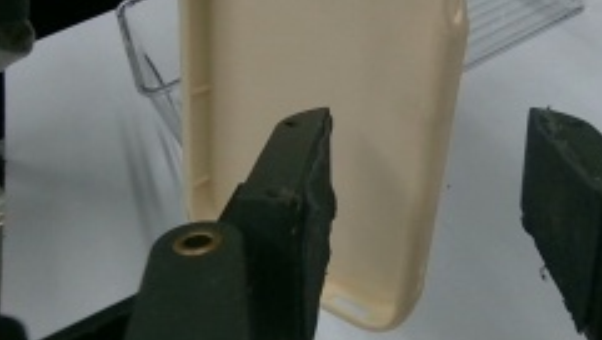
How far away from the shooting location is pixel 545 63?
28.5cm

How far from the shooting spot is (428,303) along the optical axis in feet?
0.715

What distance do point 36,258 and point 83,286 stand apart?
0.038 metres

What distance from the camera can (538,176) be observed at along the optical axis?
87mm

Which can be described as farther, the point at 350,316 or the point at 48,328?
the point at 48,328

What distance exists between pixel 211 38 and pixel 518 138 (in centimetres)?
16.8

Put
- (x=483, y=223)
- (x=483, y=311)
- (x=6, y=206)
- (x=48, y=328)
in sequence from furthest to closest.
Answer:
(x=6, y=206)
(x=48, y=328)
(x=483, y=223)
(x=483, y=311)

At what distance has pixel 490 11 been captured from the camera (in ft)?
1.077

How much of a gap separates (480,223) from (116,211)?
0.623ft

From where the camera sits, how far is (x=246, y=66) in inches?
6.00

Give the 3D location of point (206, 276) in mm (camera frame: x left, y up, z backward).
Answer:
(10, -12, -65)

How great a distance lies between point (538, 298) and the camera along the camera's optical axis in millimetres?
204

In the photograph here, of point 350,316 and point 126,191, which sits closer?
point 350,316

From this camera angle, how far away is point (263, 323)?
0.078m

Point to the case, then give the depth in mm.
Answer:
[323,71], 135 mm

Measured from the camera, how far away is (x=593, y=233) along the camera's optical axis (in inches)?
2.70

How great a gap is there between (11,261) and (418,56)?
0.264 metres

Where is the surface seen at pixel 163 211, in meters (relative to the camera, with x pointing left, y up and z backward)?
(0.069, -0.020, -0.298)
